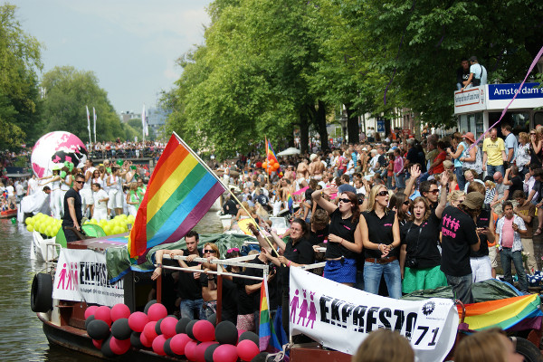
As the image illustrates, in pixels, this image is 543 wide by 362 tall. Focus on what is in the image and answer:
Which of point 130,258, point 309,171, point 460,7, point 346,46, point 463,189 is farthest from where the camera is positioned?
point 346,46

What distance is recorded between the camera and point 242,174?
144 ft

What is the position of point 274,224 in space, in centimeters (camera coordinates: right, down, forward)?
(9, 122, 2036)

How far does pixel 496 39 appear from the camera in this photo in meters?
20.2

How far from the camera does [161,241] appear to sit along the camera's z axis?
9.98 meters

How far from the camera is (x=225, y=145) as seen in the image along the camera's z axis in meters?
43.3

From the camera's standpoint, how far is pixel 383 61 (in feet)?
70.0

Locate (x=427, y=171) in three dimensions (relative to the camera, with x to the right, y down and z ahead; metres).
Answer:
(3.78, -0.23, 17.72)

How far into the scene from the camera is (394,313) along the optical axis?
7230 mm

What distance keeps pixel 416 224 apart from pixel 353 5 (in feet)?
46.0

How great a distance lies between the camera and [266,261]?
9055 millimetres

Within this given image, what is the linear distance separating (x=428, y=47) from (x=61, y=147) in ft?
60.3

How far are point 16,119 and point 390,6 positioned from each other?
53.8 meters

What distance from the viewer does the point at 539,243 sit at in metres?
13.2

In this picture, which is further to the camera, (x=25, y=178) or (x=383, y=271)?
(x=25, y=178)

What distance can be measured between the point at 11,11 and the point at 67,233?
49120 mm

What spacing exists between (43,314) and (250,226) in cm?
571

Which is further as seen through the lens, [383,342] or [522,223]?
[522,223]

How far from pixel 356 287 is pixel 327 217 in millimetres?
939

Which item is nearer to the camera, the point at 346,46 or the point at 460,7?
the point at 460,7

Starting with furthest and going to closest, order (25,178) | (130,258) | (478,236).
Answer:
1. (25,178)
2. (130,258)
3. (478,236)

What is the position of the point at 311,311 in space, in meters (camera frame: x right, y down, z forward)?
(0.44, 1.43, 7.97)

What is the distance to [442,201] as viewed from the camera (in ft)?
28.5
